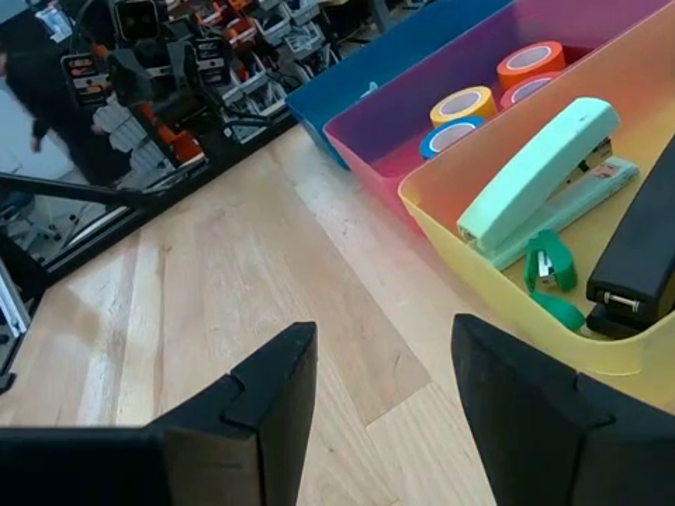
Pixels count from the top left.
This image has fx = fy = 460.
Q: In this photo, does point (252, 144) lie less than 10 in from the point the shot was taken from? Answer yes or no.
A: no
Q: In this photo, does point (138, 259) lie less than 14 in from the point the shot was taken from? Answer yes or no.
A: no
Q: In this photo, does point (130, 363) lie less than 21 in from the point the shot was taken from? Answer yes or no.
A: yes
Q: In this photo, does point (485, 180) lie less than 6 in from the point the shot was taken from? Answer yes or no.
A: no
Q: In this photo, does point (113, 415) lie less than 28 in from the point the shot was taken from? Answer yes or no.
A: yes
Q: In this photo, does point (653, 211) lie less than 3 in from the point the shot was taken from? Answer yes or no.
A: no
